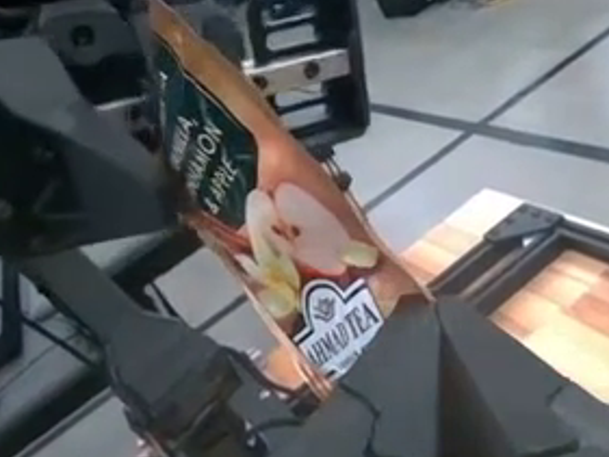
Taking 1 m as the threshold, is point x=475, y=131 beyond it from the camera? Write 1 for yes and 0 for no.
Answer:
1
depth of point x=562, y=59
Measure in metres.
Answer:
3.165
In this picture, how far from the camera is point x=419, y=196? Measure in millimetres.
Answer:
2813
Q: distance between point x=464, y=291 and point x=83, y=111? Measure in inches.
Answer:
21.3
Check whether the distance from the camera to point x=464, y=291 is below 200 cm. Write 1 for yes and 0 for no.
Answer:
1
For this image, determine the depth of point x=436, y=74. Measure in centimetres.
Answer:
386.5
